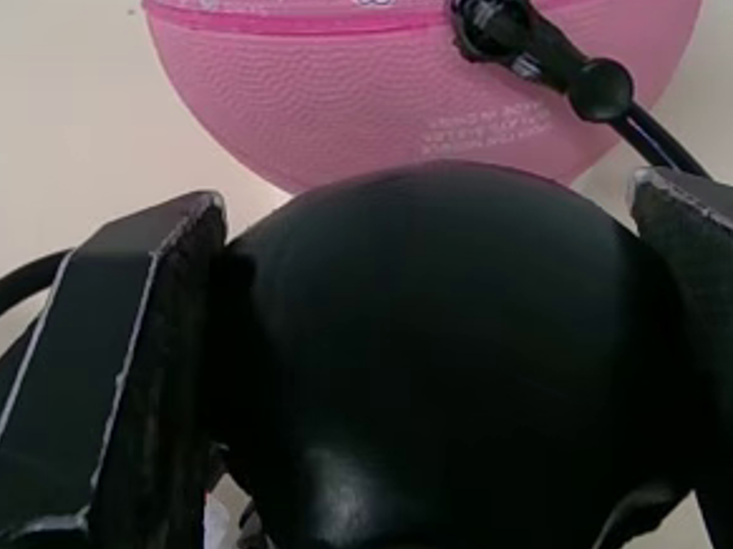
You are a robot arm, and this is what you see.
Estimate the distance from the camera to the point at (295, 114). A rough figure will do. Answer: 27 cm.
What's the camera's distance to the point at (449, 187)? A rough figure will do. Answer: 9 cm.
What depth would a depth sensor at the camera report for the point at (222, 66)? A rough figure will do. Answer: 27 cm.
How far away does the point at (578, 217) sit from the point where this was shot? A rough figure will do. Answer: 9 cm.
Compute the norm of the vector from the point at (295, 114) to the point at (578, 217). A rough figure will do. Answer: 19 cm.
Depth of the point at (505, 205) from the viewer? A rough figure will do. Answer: 9 cm.
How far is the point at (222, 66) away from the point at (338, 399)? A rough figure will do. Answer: 21 cm.
